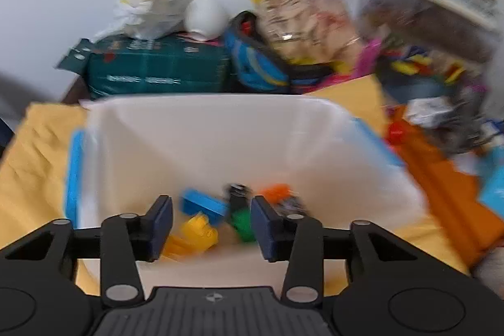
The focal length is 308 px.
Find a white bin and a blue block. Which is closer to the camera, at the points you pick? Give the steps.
White bin: pixel (212, 113), depth: about 29.6 cm
Blue block: pixel (203, 203), depth: about 32.6 cm
Compare the depths: 29.6 < 32.6
Closer to the camera: white bin
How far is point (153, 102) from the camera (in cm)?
27.5
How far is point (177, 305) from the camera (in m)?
0.057
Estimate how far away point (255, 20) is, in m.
0.596
